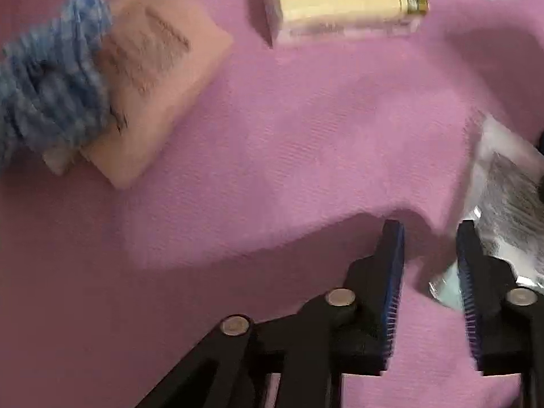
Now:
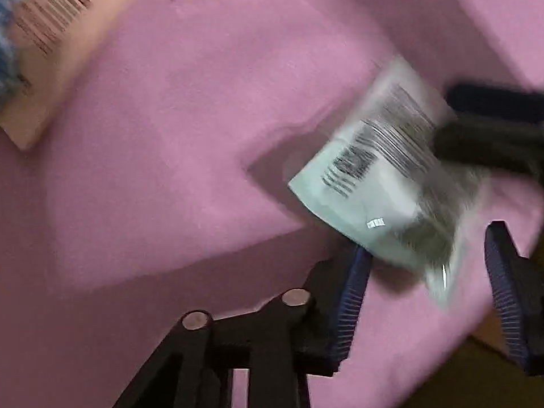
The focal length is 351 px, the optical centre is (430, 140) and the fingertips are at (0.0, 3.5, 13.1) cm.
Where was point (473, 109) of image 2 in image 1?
out of view
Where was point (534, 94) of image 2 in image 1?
out of view
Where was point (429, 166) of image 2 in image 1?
[536, 218]
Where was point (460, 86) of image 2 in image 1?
out of view
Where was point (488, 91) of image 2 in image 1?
out of view
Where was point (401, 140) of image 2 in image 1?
[508, 194]
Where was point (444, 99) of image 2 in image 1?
[537, 149]
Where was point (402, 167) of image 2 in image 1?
[512, 220]
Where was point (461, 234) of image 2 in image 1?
out of view
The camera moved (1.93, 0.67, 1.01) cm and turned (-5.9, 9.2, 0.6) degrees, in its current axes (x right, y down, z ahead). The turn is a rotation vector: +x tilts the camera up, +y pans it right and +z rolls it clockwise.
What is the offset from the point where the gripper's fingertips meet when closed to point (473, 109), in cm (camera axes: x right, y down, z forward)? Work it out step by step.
Match in image 1: out of view, so can't triangulate
Estimated depth ≈ 17.4 cm
Right of the camera = (x - centre x) · depth / focal length = (473 - 430) · 17.4 / 351 = 2.1 cm
Down from the camera = (y - centre y) · depth / focal length = (109 - 140) · 17.4 / 351 = -1.5 cm
From the fingertips = (right, down, depth) - fingertips = (2.1, -1.5, 17.4) - (0.0, 3.5, 13.1) = (2.1, -5.0, 4.3) cm
Is that point where the fingertips would close? no
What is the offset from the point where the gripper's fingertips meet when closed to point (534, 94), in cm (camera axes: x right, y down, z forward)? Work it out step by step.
Match in image 1: out of view, so can't triangulate
Estimated depth ≈ 17.0 cm
Right of the camera ≈ 5.2 cm
Down from the camera ≈ -2.3 cm
From the fingertips = (right, down, depth) - fingertips = (5.2, -2.3, 17.0) - (0.0, 3.5, 13.1) = (5.2, -5.8, 3.9) cm
Is that point where the fingertips would close? no
